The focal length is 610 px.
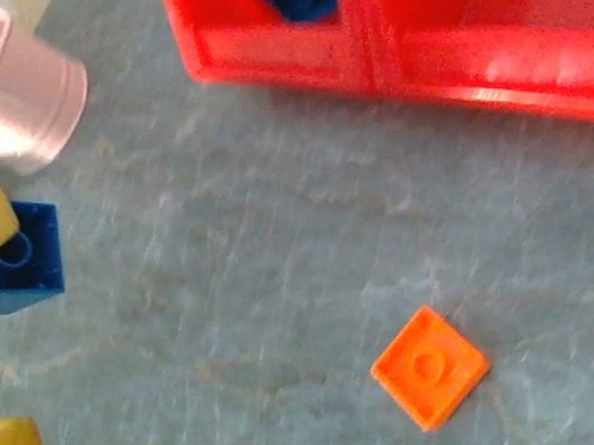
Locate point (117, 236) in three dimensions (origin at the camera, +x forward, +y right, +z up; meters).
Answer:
(0.365, -0.105, -0.008)

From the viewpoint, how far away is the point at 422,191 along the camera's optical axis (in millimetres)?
256

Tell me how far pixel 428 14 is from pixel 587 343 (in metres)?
0.143

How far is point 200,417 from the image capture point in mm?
286

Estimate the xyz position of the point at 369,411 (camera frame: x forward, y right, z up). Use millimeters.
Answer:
(238, 29, -75)

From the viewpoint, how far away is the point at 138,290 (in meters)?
0.339

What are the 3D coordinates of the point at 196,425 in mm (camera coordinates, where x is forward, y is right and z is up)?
(285, -46, -94)

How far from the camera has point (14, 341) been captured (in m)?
0.390

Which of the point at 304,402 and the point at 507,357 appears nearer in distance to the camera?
the point at 507,357

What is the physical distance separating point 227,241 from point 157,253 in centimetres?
5.0

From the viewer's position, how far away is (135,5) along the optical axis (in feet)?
1.446

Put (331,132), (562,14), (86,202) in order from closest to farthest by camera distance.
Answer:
(562,14) < (331,132) < (86,202)

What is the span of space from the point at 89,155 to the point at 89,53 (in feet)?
0.305

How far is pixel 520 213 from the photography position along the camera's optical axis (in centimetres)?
22.8

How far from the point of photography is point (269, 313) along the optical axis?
28.2 cm

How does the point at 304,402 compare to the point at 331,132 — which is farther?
the point at 331,132

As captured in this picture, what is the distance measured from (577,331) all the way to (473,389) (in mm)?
43

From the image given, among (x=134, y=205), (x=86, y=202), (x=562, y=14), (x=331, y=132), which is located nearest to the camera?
(x=562, y=14)

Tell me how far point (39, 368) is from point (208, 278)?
133 mm

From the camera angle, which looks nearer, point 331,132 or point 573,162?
point 573,162

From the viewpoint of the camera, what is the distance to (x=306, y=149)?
0.302 meters

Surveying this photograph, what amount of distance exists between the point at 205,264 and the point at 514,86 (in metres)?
0.178

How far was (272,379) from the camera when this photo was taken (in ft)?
0.883
